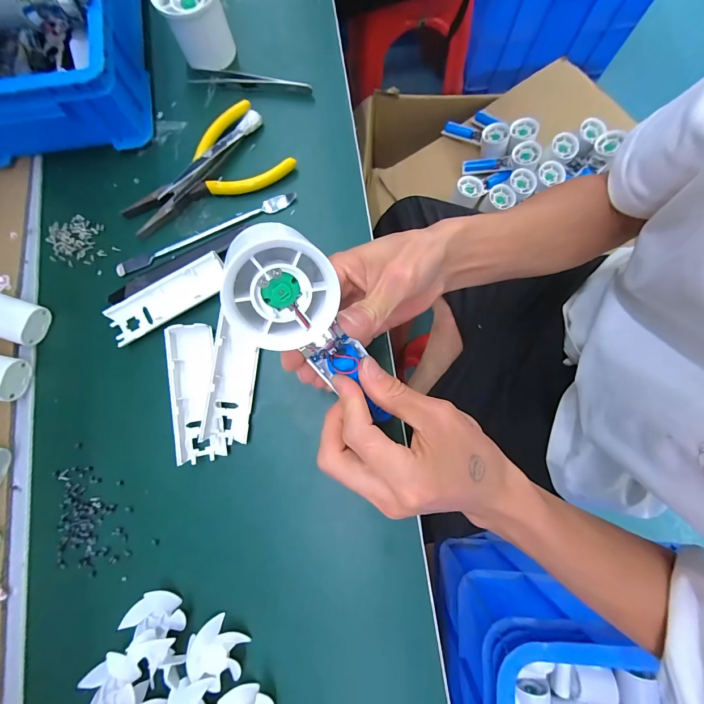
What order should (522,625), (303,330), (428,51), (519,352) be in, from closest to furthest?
(303,330), (522,625), (519,352), (428,51)

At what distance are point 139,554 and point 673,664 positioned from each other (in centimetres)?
37.7

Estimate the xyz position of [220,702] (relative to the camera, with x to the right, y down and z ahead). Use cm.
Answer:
(-8.7, 23.1, 21.9)

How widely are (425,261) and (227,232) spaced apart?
0.177m

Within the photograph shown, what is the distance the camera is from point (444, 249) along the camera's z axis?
0.236 metres

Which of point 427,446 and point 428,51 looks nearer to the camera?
point 427,446

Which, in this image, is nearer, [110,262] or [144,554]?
[144,554]

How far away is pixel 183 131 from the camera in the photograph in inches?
12.37

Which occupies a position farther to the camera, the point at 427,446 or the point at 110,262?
the point at 110,262

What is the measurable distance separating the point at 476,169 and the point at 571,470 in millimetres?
666

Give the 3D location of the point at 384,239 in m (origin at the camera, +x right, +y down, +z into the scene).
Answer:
(0.023, -0.080, 0.237)

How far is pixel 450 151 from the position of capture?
0.768 metres

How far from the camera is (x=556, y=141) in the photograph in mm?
705

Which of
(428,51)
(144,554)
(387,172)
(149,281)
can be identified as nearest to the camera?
(144,554)

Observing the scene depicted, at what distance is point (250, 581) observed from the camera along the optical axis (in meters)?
0.250

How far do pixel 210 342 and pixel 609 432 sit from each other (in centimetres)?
32.7

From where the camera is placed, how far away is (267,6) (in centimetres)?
33.6

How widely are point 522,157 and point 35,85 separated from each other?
79.9 centimetres

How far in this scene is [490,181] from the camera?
2.436 feet

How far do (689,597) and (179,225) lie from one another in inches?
18.44

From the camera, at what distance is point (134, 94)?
297mm

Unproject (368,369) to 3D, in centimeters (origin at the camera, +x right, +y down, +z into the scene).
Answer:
(1.0, 1.1, 21.0)

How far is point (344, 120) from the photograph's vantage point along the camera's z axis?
1.009 feet
